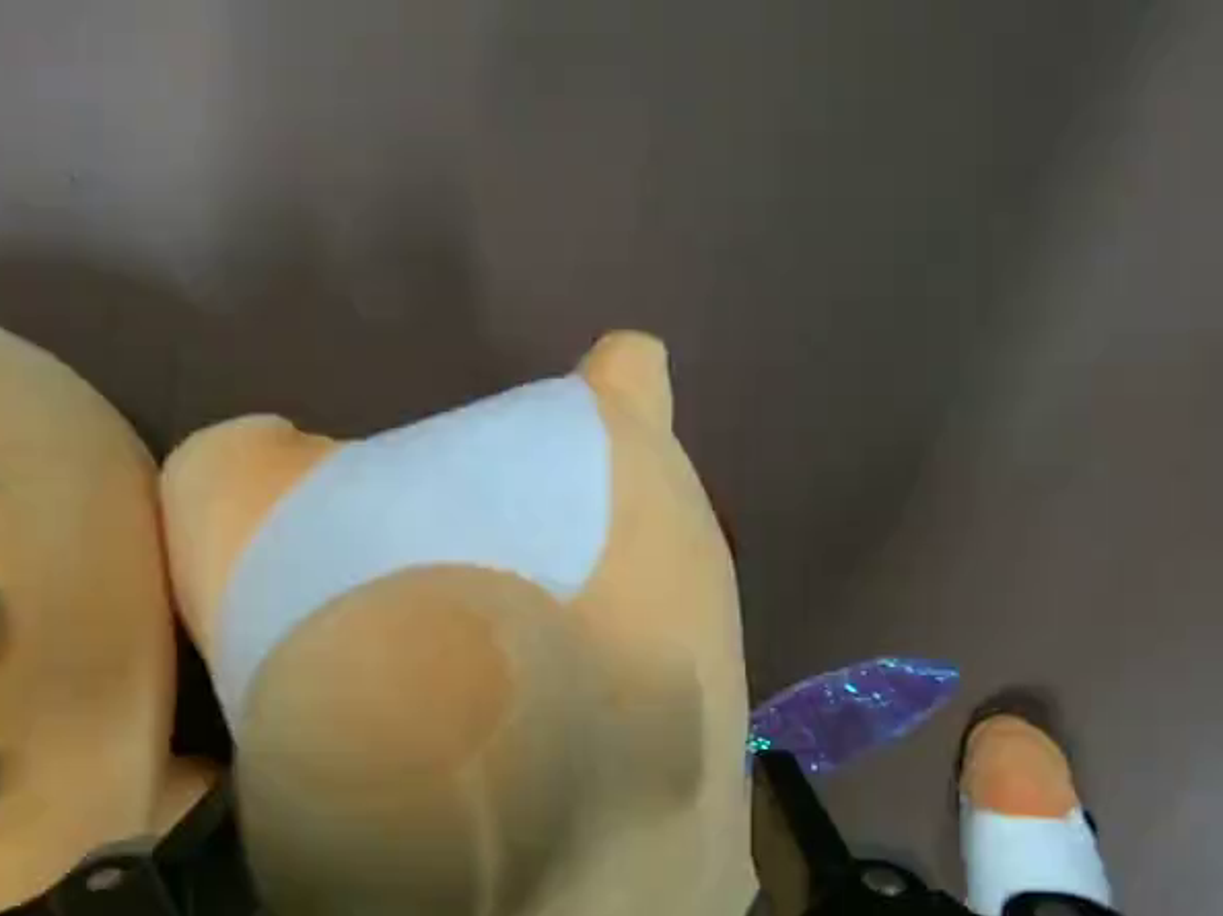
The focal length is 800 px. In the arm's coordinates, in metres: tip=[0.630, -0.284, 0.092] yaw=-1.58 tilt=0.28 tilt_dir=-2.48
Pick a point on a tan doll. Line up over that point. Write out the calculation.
Tan doll: pixel (668, 721)
Spot straight below the gripper: (525, 764)
Error right in the image ≈ 0.021 m
Error up in the image ≈ 0.023 m
Image right, in the arm's axes = (cos(yaw), sin(yaw)) = (cos(-1.58), sin(-1.58)) = (-0.009, -1.000)
Image up, in the arm's axes = (-sin(yaw), cos(yaw)) = (1.000, -0.009)
Move = error right × image right + error up × image up = 0.021 × (-0.009, -1.000) + 0.023 × (1.000, -0.009) = (0.023, -0.021) m
Goal = tip + move = (0.630, -0.284) + (0.023, -0.021) = (0.653, -0.305) m
Length of the move = √(0.023² + (-0.021)²) = 0.031 m
Lined up to begin with (within 0.02 m)? 0.031 ≥ 0.02, so no
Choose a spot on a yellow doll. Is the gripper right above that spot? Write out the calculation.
Yellow doll: pixel (29, 597)
Spot straight below the gripper: (525, 764)
Error right in the image ≈ -0.084 m
Error up in the image ≈ 0.040 m
Image right, in the arm's axes = (cos(yaw), sin(yaw)) = (cos(-1.58), sin(-1.58)) = (-0.009, -1.000)
Image up, in the arm's axes = (-sin(yaw), cos(yaw)) = (1.000, -0.009)
Move = error right × image right + error up × image up = -0.084 × (-0.009, -1.000) + 0.040 × (1.000, -0.009) = (0.041, 0.084) m
Goal = tip + move = (0.630, -0.284) + (0.041, 0.084) = (0.671, -0.200) m
Length of the move = √(0.041² + 0.084²) = 0.093 m
Lined up (within 0.02 m)? 0.093 ≥ 0.02, so no
